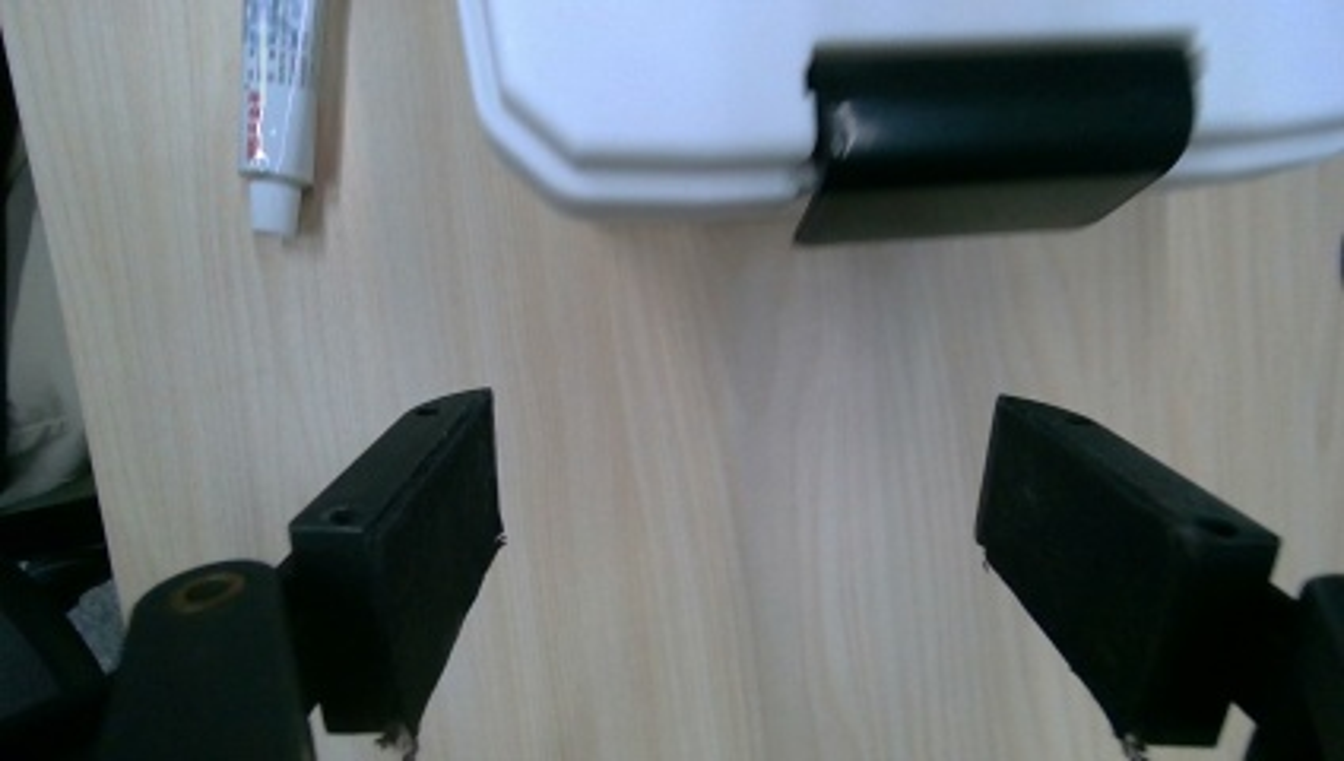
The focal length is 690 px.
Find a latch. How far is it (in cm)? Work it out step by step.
Pixel: (1000, 134)
Edges: (817, 144), (1188, 136)
Apparent size = √((1188 − 817)² + (144 − 136)²) = 371 px
Real size ≈ 6.6 cm
Depth = focal length × real size ÷ apparent size = 690 × 6.6 ÷ 371 = 12.3 cm
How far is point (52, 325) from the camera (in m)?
0.306
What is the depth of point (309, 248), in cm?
24.2
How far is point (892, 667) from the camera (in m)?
0.286
